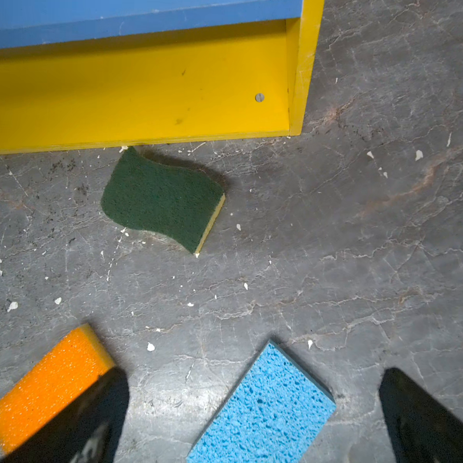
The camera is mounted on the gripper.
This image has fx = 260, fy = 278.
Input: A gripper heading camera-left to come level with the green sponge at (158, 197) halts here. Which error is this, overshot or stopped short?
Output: stopped short
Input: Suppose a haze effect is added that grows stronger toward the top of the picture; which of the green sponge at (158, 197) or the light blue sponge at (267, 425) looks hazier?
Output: the green sponge
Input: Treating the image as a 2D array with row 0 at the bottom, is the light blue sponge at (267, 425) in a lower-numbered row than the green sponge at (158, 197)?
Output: yes
